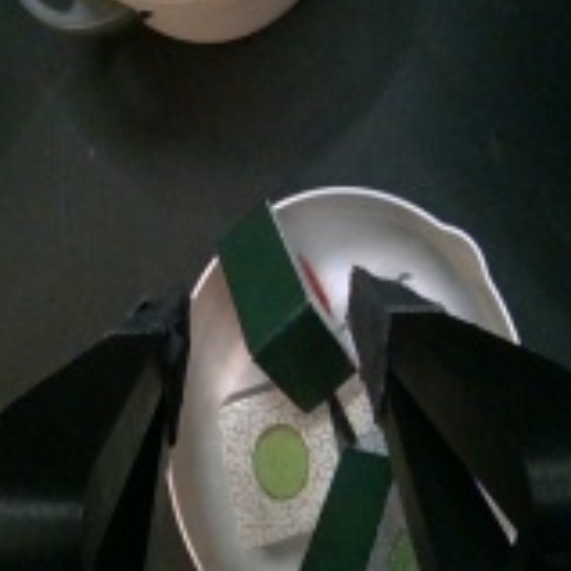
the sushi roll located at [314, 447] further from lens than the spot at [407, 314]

Yes.

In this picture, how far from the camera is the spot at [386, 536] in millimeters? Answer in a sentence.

The spot at [386, 536] appears at a camera distance of 155 millimetres.

